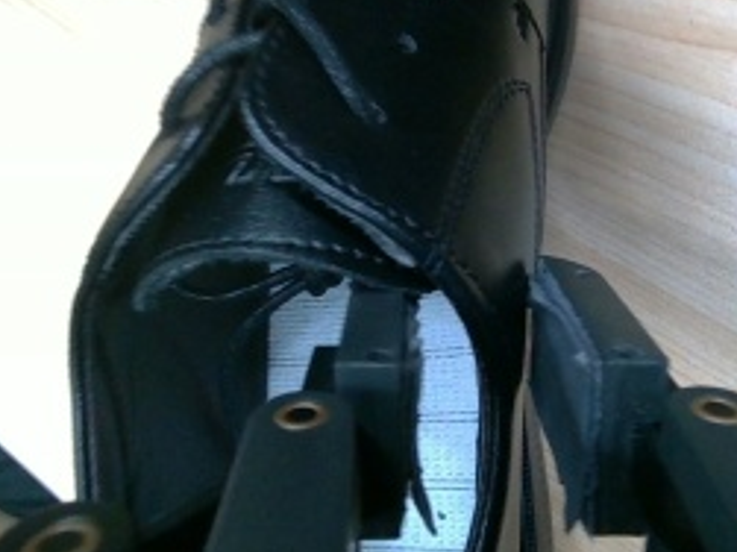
Input: what is distance of the point at [265, 186] to the camera
I need it in inches. Number only.
Output: 3.3
Input: Okay, the point at [36, 397] versus the point at [629, 532]: which one's closer to the camera?
Output: point at [629, 532]
Input: Nearer to camera: the point at [688, 236], or the point at [42, 195]?
Output: point at [688, 236]
Input: Depth to the point at [688, 342], please. I need it in inches. Number only.
Output: 6.4
Input: The point at [265, 186] from the point at [688, 236], distance (inches)? Number only.
Output: 5.0
Input: In this picture, how far from the camera is the point at [571, 245] (inches)? Number only.
Output: 6.9
Input: Could you tell me how far apart the point at [36, 397] and the point at [629, 532] really are (inches)? Number only.
Output: 8.7
